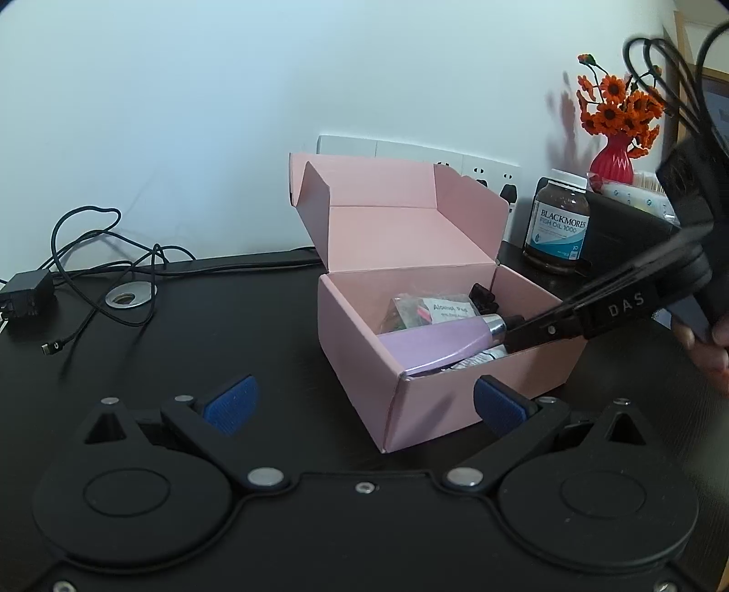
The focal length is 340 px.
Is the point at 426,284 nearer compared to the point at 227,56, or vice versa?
the point at 426,284

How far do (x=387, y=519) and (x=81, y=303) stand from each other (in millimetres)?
361

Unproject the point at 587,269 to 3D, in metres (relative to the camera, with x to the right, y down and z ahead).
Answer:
(0.396, -0.049, 0.516)

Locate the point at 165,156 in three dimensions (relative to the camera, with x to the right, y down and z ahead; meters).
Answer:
(-0.243, -0.171, 0.338)

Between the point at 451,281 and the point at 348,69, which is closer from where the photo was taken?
the point at 451,281

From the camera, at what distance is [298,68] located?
365 millimetres

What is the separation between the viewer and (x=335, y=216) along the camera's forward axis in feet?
1.006

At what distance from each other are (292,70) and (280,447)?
0.424 metres

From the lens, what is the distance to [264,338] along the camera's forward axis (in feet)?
0.857

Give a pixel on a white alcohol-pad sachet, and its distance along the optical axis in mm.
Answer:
[449,310], 265 mm

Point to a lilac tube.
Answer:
(438, 342)

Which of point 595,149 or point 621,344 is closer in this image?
point 621,344

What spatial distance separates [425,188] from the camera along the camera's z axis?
0.362 metres

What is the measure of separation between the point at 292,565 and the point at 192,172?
42.8 cm

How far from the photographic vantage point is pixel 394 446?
0.554 ft

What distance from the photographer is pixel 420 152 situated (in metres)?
0.489

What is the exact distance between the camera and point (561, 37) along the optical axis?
518mm

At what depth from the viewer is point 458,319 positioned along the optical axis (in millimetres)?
259

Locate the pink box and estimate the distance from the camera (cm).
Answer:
[360, 328], 17.6 cm

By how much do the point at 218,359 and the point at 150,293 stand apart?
0.135 m
